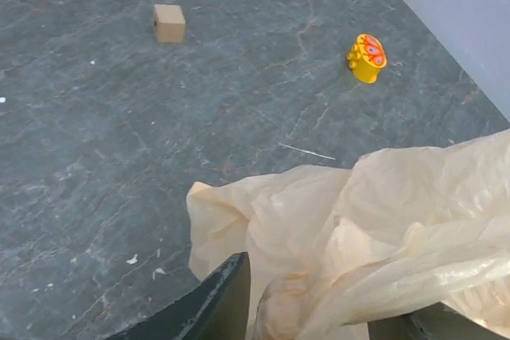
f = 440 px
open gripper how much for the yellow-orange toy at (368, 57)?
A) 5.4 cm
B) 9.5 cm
A

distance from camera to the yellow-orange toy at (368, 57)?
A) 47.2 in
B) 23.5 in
B

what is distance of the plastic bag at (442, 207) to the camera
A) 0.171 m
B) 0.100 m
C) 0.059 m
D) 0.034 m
A

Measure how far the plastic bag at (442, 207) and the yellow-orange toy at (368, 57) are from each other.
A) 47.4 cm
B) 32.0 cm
A

